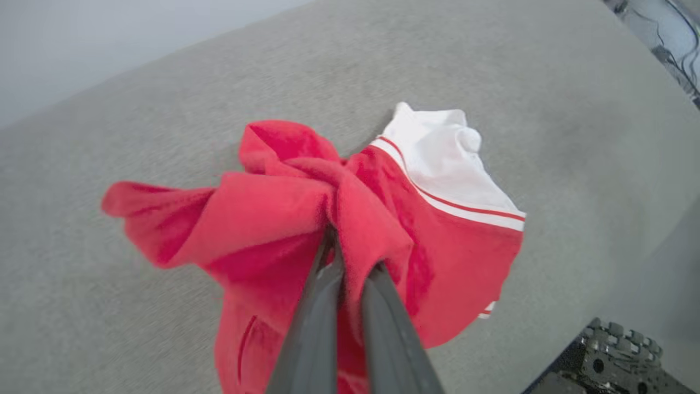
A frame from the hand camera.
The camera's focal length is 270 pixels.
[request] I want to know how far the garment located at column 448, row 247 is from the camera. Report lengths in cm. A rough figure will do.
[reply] 22 cm
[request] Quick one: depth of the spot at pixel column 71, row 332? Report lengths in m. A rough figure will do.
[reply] 0.20 m
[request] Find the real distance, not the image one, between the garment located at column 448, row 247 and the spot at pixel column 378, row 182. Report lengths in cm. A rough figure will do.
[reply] 8 cm
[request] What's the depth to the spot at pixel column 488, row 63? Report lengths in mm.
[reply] 327 mm
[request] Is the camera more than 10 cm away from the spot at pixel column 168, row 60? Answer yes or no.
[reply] yes
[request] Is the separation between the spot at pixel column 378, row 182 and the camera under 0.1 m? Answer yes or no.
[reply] no
